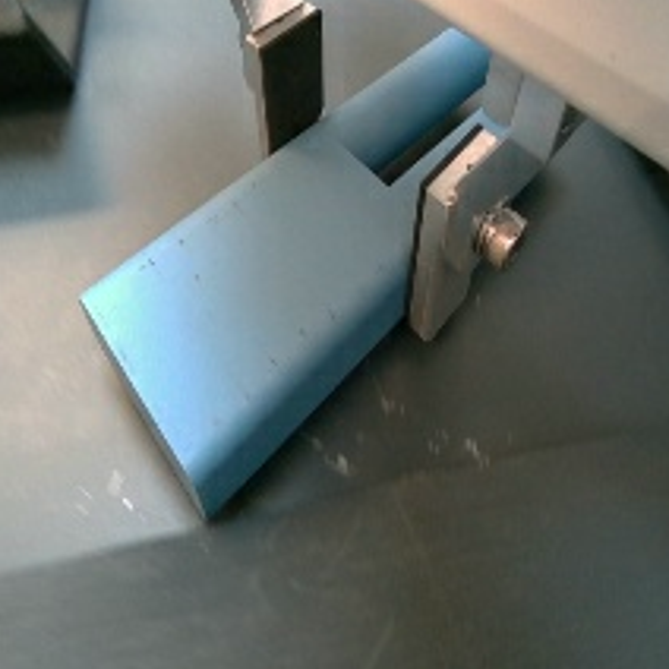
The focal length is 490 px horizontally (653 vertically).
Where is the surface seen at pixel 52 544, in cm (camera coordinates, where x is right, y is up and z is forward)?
(-6.6, -3.7, 11.4)

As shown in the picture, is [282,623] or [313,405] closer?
[282,623]

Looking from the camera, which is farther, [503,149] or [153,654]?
[503,149]

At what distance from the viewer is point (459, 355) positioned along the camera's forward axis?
0.14 metres

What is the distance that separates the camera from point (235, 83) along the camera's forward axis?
19.5 centimetres

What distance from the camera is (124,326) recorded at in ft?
0.39

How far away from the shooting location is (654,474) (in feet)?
0.34

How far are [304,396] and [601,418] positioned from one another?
0.264ft

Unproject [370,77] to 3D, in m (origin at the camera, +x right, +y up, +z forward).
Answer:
(0.015, 0.079, 0.200)

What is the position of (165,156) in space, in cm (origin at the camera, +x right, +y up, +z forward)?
(-6.0, 4.8, 17.5)

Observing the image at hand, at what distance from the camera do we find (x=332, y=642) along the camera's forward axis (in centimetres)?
7.6

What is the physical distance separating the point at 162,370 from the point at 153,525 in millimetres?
28

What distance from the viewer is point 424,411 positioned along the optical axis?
13.2 cm

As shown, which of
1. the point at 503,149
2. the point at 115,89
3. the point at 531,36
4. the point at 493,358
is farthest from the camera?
the point at 115,89

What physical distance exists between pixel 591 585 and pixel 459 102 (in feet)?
0.45

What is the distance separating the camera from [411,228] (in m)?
0.13

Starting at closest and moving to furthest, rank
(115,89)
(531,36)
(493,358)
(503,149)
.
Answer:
1. (531,36)
2. (503,149)
3. (493,358)
4. (115,89)

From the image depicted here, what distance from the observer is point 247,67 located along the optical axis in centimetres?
13.9

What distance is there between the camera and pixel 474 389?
136 mm

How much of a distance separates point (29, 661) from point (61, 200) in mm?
120

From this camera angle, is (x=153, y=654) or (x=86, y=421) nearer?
(x=153, y=654)
